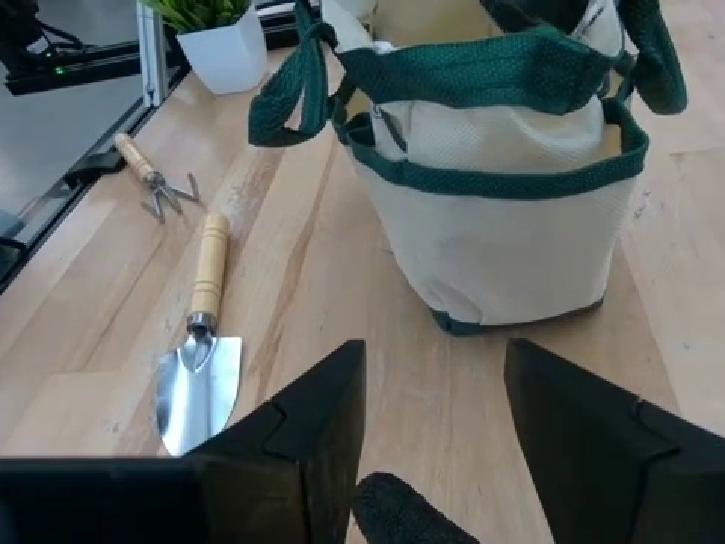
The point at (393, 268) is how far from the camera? About 11.4 inches.
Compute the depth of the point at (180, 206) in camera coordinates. About 15.4 inches.
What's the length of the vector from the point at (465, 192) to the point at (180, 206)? About 11.5 inches.
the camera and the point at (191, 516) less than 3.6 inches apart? Yes.
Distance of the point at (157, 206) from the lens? About 15.7 inches.
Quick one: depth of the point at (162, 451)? About 9.4 inches.
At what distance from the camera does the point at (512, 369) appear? About 4.0 inches.
